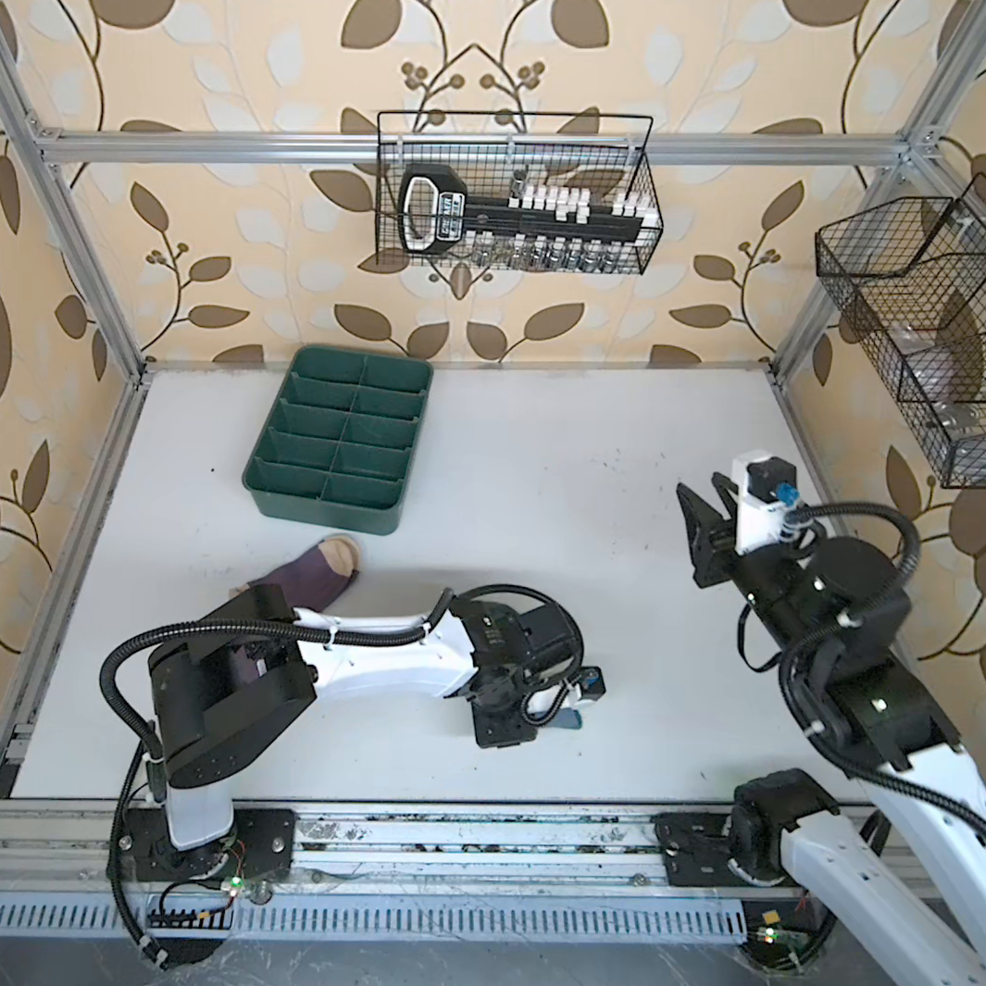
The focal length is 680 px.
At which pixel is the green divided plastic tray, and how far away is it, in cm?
(337, 441), 103.8 cm
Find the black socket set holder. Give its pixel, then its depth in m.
(533, 225), 0.847 m
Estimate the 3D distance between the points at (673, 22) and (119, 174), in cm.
76.8
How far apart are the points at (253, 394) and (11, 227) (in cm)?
44.4
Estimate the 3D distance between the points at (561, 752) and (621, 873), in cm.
13.3
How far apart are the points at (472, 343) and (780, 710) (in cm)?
81.3
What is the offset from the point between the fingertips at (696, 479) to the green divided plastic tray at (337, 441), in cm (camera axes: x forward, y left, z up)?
33.0, 41.1, 3.7
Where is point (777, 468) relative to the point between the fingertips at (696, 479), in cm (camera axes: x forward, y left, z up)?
-12.9, -1.5, 1.7
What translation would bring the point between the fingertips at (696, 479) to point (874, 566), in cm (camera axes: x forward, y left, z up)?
-19.1, -5.6, -5.4
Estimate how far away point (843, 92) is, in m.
0.892
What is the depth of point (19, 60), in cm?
86.4
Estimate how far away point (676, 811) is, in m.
0.780
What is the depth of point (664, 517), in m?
1.037
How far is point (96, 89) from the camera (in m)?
0.892
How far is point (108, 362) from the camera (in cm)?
120.8
